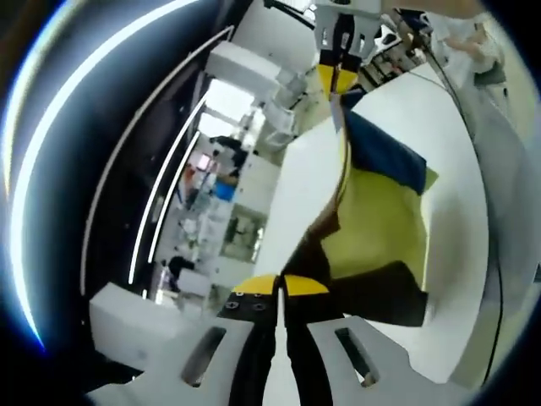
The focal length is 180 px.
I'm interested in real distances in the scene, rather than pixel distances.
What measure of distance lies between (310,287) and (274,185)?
2663 mm

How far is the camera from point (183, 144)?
5763mm

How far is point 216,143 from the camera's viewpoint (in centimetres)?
458.6

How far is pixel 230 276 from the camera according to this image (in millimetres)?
2228

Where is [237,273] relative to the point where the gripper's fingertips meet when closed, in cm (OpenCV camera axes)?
(-55.6, 98.6, 216.8)

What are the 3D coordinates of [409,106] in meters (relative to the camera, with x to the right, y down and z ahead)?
(0.519, -0.366, 0.495)

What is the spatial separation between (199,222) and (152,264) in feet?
8.937

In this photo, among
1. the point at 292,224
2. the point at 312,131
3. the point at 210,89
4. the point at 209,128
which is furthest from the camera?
the point at 209,128

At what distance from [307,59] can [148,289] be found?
9093 mm

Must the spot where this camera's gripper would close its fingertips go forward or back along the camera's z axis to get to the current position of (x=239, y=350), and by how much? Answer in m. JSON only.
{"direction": "back", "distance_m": 0.081}

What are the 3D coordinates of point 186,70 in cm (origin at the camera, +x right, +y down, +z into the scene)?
(-195.3, -272.1, 270.9)

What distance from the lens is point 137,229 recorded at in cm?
370.3

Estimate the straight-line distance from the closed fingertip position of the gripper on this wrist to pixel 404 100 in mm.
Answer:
806

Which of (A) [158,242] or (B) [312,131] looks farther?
(A) [158,242]

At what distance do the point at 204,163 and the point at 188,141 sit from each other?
5.877 ft

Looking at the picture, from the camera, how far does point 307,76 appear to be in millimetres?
4205

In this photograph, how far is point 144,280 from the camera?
470.3cm

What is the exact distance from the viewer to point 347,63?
155 mm

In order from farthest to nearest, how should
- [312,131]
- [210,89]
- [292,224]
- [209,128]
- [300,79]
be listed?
1. [209,128]
2. [210,89]
3. [300,79]
4. [312,131]
5. [292,224]

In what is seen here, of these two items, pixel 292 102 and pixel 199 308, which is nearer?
pixel 199 308

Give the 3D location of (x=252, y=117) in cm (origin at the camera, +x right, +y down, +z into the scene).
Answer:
(-70.4, -219.1, 449.4)

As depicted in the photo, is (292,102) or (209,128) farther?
(209,128)

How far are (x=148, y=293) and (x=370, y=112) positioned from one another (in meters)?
7.620

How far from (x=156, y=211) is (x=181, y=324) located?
4.611 m

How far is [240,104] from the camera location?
5669 millimetres

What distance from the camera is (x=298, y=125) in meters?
3.399

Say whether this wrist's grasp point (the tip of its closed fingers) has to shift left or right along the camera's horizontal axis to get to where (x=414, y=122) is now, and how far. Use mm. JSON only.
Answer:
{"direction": "right", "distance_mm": 500}
